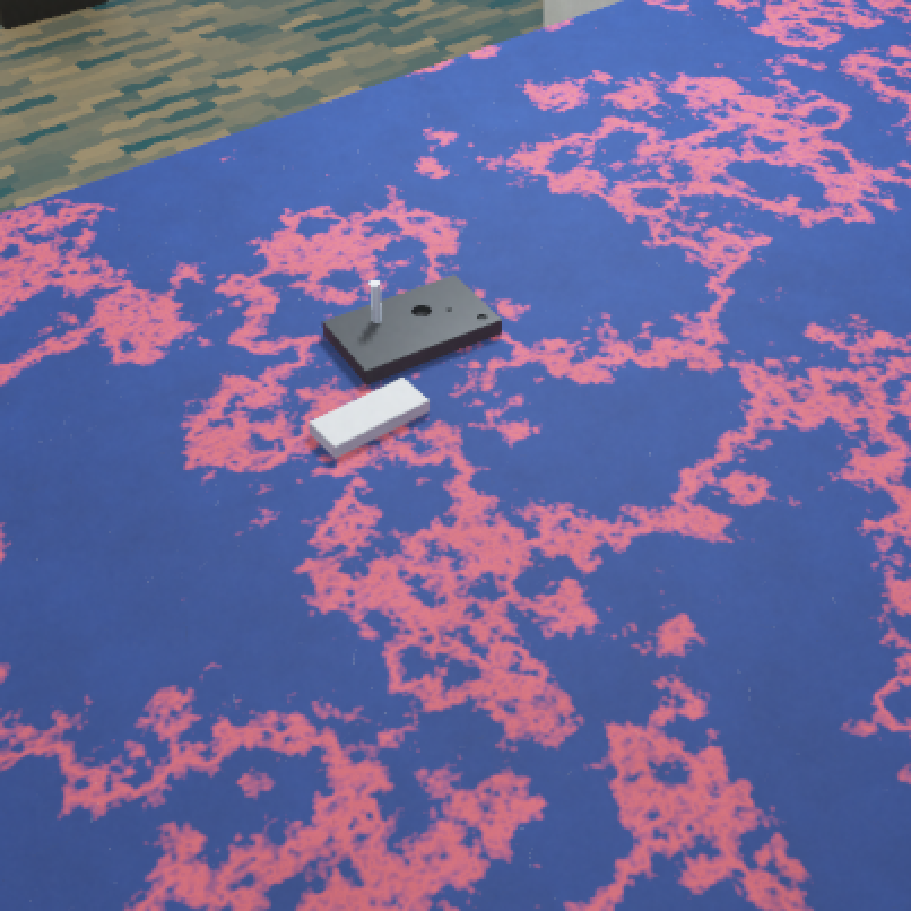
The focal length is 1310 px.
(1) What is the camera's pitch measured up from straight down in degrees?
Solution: 47
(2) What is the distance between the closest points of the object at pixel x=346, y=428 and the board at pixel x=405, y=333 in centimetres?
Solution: 2
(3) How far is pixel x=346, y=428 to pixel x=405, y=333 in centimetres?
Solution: 12
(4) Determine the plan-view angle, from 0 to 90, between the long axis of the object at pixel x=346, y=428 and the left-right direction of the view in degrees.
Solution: 37
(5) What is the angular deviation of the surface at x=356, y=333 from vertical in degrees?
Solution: 90
